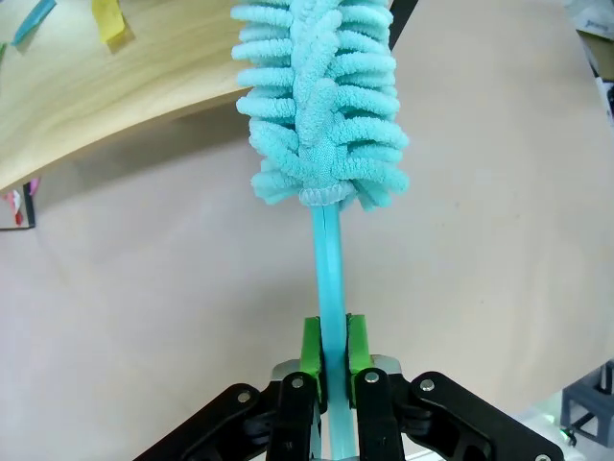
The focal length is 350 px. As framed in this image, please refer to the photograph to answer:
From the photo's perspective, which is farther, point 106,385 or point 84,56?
point 106,385

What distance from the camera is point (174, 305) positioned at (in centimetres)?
35.1

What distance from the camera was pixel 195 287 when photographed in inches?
13.83

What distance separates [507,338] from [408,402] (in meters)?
0.353

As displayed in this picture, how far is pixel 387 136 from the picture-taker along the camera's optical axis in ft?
0.357

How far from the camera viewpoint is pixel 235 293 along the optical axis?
35.3cm

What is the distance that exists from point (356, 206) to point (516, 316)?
9.50 inches

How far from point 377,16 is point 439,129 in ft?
0.924

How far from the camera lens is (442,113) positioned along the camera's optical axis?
350 millimetres

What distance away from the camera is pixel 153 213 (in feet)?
1.136

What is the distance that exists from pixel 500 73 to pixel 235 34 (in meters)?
0.333

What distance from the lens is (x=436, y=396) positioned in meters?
0.091

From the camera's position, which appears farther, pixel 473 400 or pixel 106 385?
pixel 106 385

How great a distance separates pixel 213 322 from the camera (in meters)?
0.353

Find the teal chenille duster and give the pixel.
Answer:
(321,96)

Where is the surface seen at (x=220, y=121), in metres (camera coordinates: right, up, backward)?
(-0.093, 0.120, -0.344)

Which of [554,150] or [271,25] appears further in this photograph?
[554,150]

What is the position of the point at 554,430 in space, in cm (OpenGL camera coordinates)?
(45.0, -35.7, -45.2)
